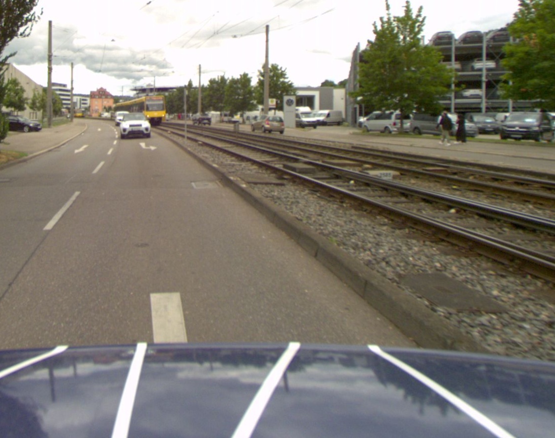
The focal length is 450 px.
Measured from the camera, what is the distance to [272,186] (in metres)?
10.1

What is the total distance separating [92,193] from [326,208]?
4.64 metres

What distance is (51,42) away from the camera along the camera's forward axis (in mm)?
39659

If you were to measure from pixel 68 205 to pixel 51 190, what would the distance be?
2.03 m

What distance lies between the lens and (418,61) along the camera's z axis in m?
34.5

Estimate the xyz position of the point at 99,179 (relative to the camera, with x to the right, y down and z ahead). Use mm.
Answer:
(-4436, -850, 10760)

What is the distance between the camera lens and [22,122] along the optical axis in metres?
33.1

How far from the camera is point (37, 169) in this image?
42.4 ft

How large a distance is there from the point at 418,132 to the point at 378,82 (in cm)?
655

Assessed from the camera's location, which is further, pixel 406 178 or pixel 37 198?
pixel 406 178

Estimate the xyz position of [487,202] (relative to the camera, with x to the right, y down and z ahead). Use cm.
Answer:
(368, -43, 1013)

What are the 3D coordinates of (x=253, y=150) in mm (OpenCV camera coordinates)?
(-1095, -2803, 19423)

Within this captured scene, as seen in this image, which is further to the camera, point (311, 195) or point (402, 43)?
point (402, 43)

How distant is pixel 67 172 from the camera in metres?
12.2

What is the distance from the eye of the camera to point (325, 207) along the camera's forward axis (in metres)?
8.77

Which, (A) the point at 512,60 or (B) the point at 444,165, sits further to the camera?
(A) the point at 512,60

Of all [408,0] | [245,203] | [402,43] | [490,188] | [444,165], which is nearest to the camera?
[245,203]

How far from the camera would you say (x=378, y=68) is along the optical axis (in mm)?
34418

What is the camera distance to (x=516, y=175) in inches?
519

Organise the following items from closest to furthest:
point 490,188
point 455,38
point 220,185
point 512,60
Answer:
point 220,185 < point 490,188 < point 512,60 < point 455,38

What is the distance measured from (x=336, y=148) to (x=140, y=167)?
403 inches

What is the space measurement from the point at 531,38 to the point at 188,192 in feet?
73.0

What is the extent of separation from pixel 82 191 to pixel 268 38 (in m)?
42.4
